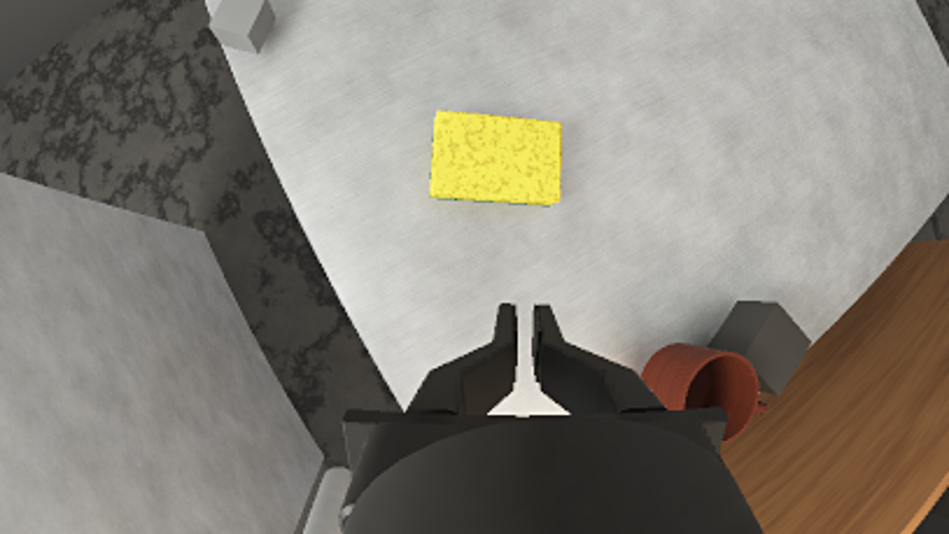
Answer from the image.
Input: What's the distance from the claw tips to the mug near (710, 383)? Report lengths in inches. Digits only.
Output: 14.6
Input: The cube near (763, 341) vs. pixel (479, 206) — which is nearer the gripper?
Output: pixel (479, 206)
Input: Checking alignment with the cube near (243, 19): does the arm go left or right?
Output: left
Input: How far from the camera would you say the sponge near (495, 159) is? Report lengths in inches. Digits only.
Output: 16.7
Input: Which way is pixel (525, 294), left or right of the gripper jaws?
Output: right
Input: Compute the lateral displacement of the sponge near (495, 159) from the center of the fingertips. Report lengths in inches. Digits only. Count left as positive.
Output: 0.4
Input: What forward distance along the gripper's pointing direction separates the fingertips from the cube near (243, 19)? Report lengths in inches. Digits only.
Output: 9.9
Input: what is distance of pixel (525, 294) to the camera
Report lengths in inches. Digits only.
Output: 17.5
